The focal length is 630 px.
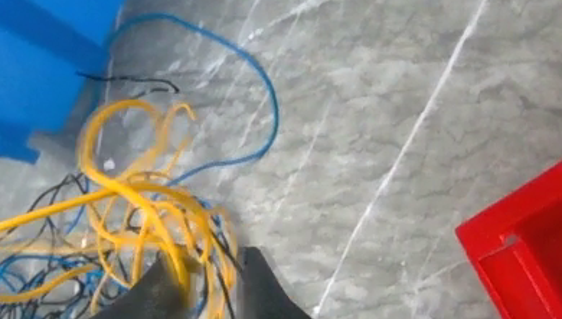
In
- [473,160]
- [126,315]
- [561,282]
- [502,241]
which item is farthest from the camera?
[473,160]

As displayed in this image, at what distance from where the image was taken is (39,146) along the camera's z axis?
360mm

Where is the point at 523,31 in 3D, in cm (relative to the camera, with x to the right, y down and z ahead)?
(10.7, -5.7, 28.8)

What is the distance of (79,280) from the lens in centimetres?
33.7

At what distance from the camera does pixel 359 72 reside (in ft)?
1.01

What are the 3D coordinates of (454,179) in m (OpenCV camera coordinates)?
(0.077, 0.009, 0.286)

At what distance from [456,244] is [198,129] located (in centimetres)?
14.1

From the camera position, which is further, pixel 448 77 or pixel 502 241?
pixel 448 77

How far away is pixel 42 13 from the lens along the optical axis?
291 mm

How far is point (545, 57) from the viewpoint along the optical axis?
0.28 m

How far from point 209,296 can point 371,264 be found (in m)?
0.08

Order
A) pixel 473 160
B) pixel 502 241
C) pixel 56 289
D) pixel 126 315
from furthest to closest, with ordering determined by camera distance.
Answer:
pixel 56 289 > pixel 473 160 > pixel 502 241 > pixel 126 315

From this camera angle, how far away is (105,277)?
33.1 cm

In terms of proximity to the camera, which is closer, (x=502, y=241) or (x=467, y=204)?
(x=502, y=241)

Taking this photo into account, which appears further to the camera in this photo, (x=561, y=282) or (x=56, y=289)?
(x=56, y=289)

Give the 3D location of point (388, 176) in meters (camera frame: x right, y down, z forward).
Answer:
(0.049, 0.008, 0.295)

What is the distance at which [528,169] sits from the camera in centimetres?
27.7

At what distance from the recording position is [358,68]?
0.31m

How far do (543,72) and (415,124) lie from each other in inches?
2.29

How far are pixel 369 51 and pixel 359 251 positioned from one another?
0.10 m

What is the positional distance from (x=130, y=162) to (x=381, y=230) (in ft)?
0.46

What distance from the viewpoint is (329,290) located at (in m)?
0.29

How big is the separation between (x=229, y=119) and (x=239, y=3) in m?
0.06
